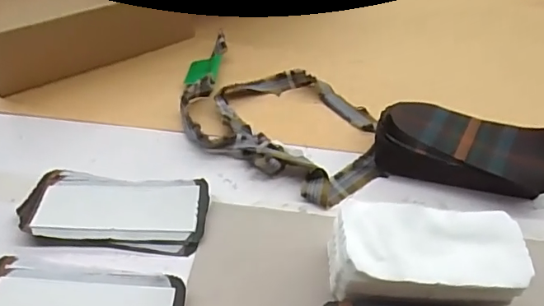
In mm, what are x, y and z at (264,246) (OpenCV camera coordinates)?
(-7, 87, 464)

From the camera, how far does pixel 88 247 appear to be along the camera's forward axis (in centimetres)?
45.2

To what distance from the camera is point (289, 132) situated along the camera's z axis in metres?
0.56

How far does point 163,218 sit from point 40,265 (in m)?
0.11

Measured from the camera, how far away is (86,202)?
48.1cm

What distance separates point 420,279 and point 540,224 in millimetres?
183

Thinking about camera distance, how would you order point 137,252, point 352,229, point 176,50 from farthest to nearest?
1. point 176,50
2. point 137,252
3. point 352,229

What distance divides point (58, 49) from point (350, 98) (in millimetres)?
365

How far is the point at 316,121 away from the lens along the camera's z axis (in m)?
0.58

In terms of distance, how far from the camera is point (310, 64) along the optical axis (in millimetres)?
658

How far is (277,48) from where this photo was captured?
67.9cm

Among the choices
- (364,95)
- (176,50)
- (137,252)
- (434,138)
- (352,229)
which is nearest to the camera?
(352,229)

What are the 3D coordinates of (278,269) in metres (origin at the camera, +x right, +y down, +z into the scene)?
(0.006, 0.104, 0.446)

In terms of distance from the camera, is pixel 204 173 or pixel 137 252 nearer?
pixel 137 252

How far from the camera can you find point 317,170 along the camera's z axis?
50.7 centimetres

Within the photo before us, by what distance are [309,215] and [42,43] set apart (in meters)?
0.39

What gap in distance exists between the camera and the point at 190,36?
2.298ft

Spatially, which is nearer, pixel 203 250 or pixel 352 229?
pixel 352 229

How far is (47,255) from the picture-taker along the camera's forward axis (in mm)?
443

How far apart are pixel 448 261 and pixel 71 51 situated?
19.93 inches

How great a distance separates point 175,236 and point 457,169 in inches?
11.01

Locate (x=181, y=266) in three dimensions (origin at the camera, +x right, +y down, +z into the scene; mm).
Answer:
(-80, 101, 441)

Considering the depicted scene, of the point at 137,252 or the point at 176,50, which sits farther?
the point at 176,50
